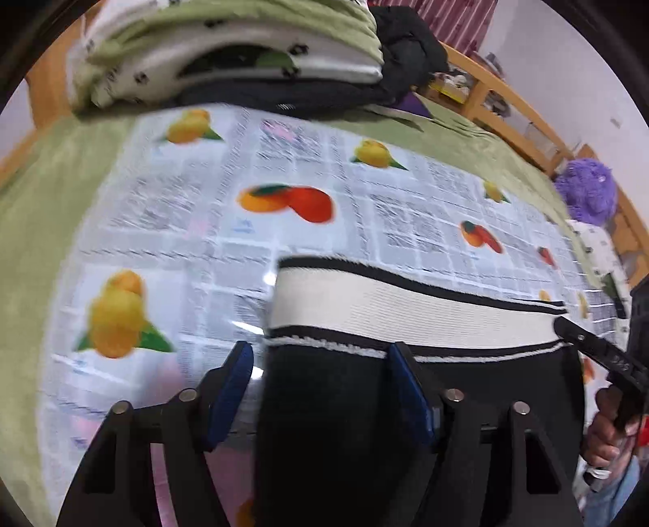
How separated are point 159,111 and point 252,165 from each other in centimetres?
18.4

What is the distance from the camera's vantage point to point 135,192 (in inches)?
7.22

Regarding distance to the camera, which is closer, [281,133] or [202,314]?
[202,314]

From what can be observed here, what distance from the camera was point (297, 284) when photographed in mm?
113

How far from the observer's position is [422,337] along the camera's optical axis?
113mm

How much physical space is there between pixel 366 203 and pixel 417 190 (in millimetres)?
102

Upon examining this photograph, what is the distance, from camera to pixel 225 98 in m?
0.26

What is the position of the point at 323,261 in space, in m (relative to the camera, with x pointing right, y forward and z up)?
(0.001, 0.115, 0.009)

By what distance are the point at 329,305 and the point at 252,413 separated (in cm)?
8.5

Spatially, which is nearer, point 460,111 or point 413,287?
point 413,287

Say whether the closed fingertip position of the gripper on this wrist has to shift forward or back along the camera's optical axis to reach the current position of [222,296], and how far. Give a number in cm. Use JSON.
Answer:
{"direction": "forward", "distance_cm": 3.0}

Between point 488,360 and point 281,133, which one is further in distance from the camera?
point 281,133

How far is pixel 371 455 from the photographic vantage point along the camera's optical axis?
0.09 metres

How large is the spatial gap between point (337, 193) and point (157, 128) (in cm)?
24.6

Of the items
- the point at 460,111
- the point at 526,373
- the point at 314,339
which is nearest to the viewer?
the point at 314,339

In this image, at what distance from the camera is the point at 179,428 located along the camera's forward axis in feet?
0.18

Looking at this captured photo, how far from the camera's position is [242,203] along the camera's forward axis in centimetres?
20.0

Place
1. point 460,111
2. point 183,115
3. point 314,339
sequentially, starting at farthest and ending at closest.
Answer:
point 460,111
point 183,115
point 314,339

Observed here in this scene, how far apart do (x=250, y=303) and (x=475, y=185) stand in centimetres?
40.7

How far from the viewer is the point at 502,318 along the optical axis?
12.9 cm

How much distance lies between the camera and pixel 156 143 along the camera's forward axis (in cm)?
21.7

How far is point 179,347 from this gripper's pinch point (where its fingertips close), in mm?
90

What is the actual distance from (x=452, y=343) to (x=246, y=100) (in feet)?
1.22

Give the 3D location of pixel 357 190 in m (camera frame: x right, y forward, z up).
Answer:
(0.040, 0.253, 0.097)

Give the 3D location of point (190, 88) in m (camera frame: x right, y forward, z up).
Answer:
(-0.203, 0.259, 0.298)

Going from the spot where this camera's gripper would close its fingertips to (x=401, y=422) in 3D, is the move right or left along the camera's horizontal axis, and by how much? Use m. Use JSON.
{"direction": "right", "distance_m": 0.037}

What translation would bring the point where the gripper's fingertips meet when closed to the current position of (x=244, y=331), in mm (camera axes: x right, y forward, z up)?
(-49, 24, 2)
